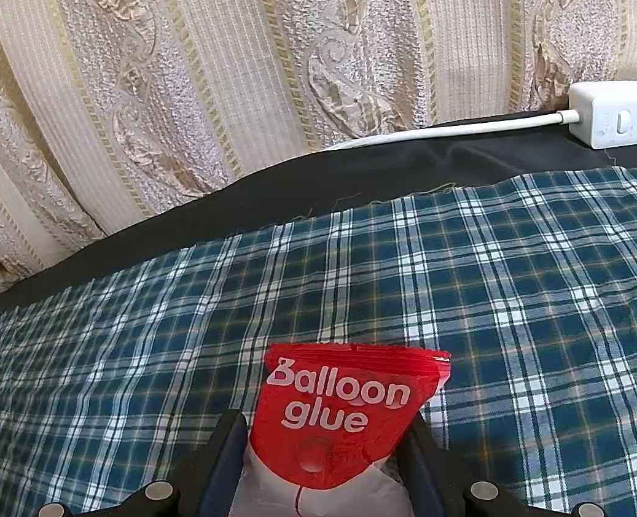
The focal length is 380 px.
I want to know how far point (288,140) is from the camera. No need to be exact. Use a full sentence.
Point (288,140) sits 29 cm from the camera.
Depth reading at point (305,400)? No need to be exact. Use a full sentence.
Point (305,400) has a depth from the camera of 10 cm.
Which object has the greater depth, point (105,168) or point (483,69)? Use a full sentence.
When point (105,168) and point (483,69) are compared by camera distance, the farther is point (105,168).
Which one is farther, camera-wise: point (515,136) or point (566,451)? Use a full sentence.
Between point (515,136) and point (566,451), the object deeper in the scene is point (515,136).
